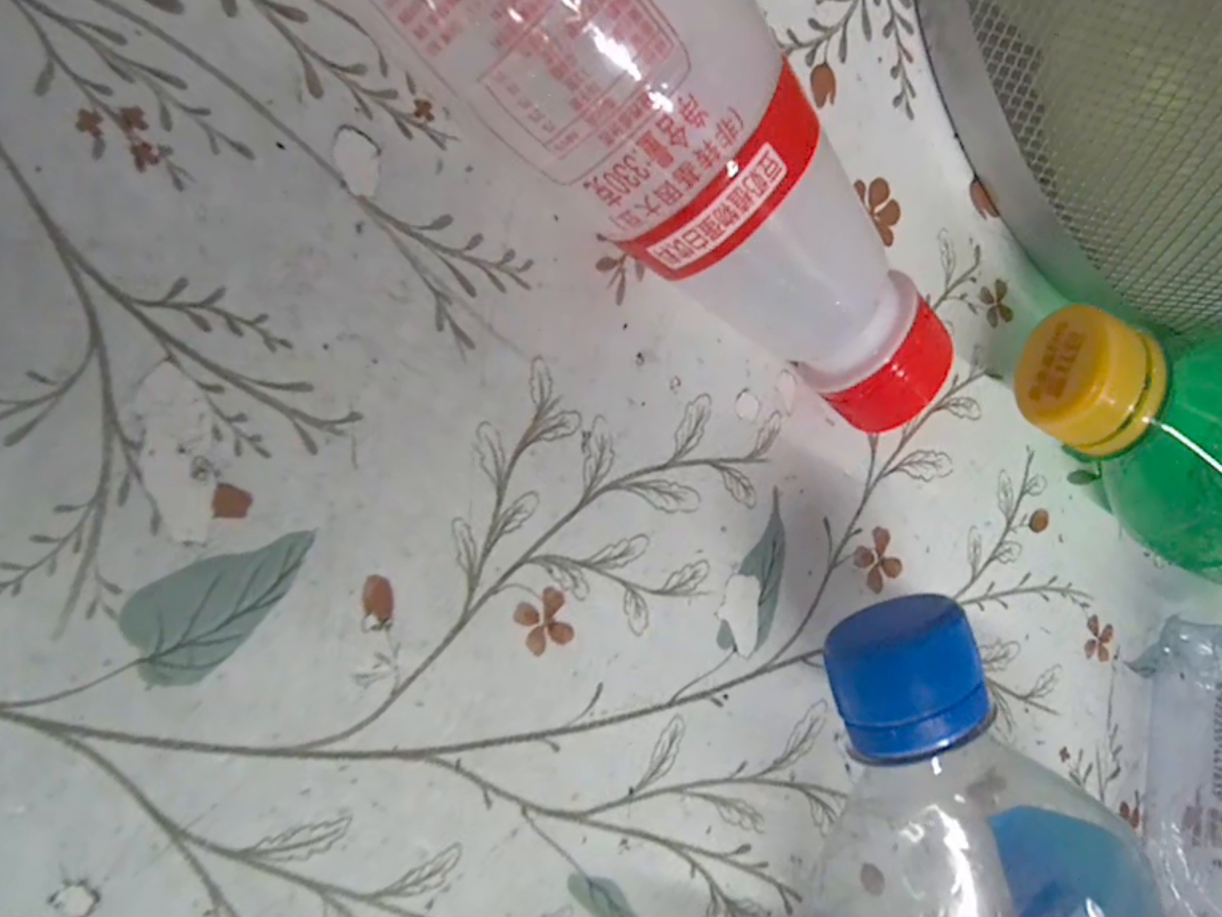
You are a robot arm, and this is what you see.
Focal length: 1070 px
(1) Does a rightward nudge carry the blue cap at column 908, row 681 toward the centre or away from the centre of the image?
(A) away from the centre
(B) toward the centre
Solution: A
(2) If the left half of the photo were blacked out, could you still see the yellow cap at column 1088, row 376?
(A) no
(B) yes
Solution: B
